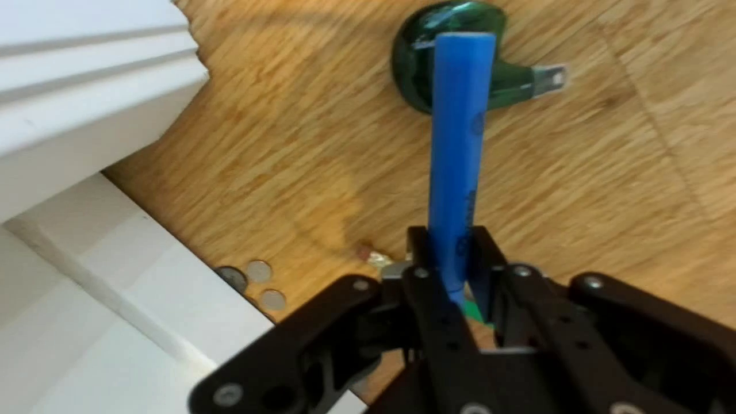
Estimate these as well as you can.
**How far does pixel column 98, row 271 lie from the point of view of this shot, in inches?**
8.7

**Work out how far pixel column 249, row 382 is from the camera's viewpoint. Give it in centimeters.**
8.5

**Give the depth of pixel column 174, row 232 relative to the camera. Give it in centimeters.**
27.6

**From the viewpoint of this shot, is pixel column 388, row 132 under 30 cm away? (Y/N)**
Y

